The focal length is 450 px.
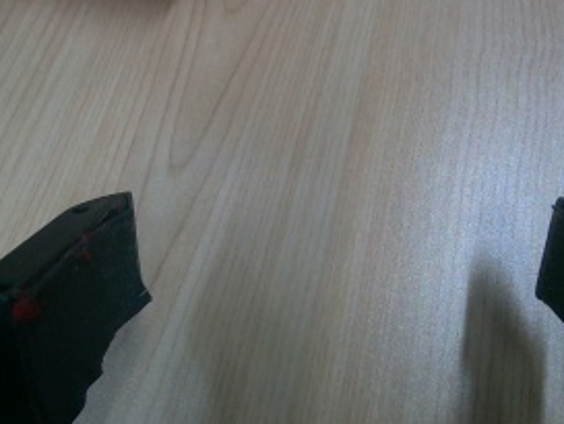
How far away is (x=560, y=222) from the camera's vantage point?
0.275 feet

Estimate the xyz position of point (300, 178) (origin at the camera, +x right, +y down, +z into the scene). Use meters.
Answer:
(0.005, -0.009, 0.125)

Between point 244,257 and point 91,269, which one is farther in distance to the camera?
point 244,257

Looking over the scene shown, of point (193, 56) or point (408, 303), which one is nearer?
point (408, 303)

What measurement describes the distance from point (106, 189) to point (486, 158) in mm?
108

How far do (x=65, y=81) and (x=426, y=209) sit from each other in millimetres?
120

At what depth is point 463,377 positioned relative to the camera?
104 mm

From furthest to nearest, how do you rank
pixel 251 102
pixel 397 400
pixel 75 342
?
pixel 251 102
pixel 397 400
pixel 75 342

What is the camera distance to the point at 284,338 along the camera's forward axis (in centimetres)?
11.1

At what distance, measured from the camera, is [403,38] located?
0.139 metres

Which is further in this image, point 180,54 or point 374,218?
point 180,54

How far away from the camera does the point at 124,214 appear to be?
88 millimetres

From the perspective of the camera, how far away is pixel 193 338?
0.371ft

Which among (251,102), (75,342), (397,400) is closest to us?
(75,342)

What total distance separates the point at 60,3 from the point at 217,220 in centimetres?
10.5

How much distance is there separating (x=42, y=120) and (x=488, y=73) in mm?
138

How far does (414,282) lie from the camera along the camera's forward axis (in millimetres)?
112

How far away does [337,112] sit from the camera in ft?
0.432

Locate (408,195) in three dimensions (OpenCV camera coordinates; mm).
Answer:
(34, -5, 120)

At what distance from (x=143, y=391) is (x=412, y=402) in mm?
64

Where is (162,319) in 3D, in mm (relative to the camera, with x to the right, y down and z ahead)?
(-30, 27, 116)

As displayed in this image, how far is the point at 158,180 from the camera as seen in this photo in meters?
0.130

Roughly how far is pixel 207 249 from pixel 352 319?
42mm
